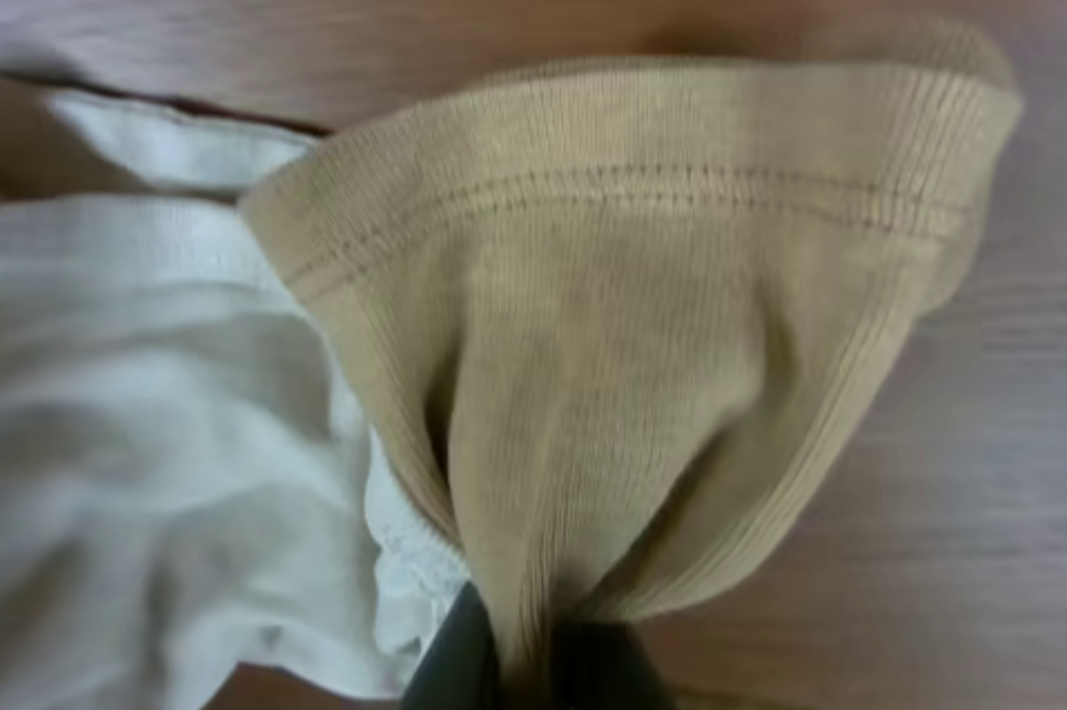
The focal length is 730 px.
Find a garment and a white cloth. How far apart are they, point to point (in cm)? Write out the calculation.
Garment: at (622, 257), depth ~ 11.3 cm
White cloth: at (157, 526), depth ~ 14.2 cm
Offset in the image plane ~ 10.2 cm
Depth offset = 14.2 - 11.3 = 2.9 cm
Distance = sqrt(offset in the image plane**2 + depth offset**2) = sqrt(10.2**2 + 2.9**2) = 10.6 cm
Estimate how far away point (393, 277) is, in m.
0.116
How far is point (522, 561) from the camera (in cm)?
8.7
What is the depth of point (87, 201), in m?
0.122
